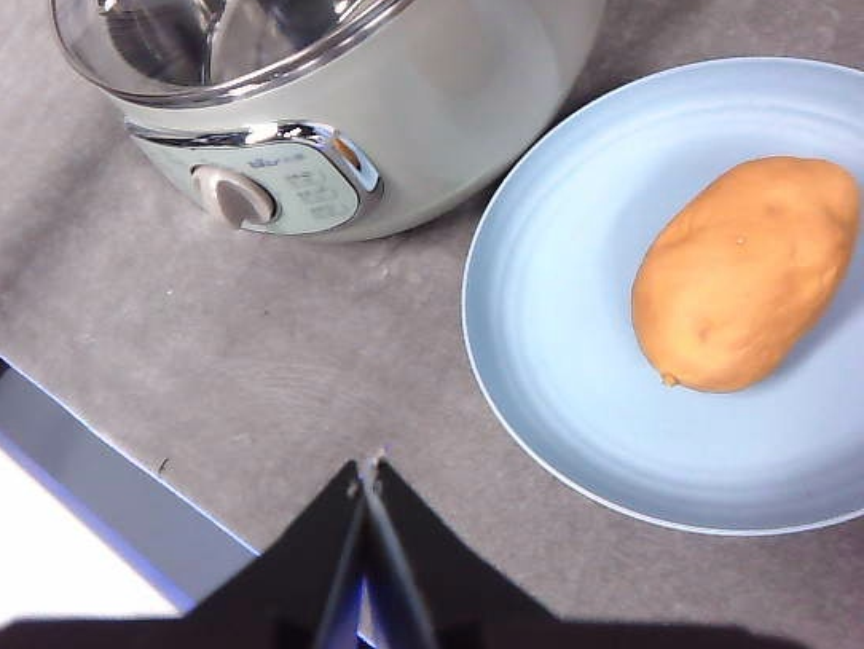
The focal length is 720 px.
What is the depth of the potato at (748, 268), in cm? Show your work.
Physical size ~ 5.9 cm
Edge pixels: (683, 211), (812, 325)
Size in pixels = sqrt((812 - 683)**2 + (325 - 211)**2) = 172 px
Depth = focal length * physical size / size in pixels = 720 * 5.9 / 172 = 24.7 cm
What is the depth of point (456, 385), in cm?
33.9
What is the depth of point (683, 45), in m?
0.35
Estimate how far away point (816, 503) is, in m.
0.25
